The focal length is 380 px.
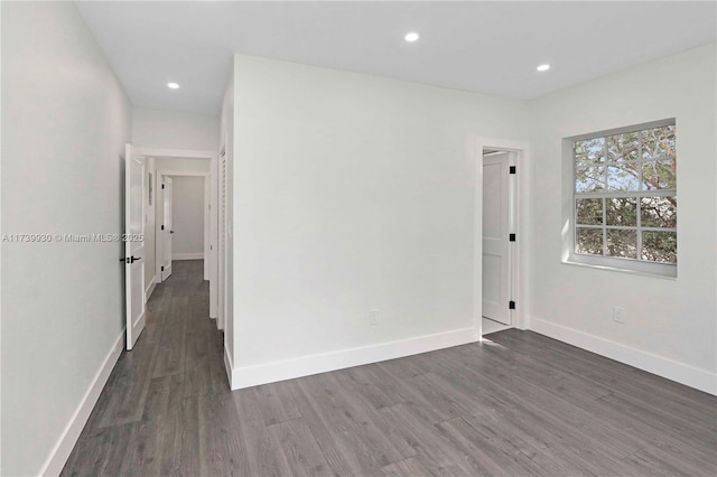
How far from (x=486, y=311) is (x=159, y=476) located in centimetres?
386

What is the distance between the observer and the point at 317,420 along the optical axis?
2.44 m

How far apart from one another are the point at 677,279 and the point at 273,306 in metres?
3.19

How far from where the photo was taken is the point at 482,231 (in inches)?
169

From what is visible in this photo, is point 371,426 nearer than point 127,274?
Yes

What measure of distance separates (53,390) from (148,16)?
7.15 ft

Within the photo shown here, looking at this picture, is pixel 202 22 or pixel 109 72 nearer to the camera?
pixel 202 22

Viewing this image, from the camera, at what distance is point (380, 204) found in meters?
3.42

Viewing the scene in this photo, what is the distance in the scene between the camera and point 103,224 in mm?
3002

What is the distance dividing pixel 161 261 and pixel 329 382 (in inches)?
224

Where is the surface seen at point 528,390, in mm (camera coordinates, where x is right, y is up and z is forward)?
(1271, -1137, 2852)

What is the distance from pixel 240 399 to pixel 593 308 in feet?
10.6

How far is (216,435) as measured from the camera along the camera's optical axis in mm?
2270

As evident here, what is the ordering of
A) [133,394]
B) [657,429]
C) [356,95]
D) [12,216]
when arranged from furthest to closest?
1. [356,95]
2. [133,394]
3. [657,429]
4. [12,216]

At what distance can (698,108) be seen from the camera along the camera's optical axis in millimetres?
2857

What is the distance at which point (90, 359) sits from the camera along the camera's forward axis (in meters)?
2.56

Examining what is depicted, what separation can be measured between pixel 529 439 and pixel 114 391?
2.87m

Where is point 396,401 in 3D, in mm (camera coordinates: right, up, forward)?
(265, -1150, 2686)

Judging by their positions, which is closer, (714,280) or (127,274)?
(714,280)

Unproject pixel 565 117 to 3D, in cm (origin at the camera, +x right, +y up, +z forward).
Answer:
(208, 122, 383)

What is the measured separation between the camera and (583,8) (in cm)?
229

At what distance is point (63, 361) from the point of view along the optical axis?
2.04 meters

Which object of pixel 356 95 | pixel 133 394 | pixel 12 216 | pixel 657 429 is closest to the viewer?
pixel 12 216
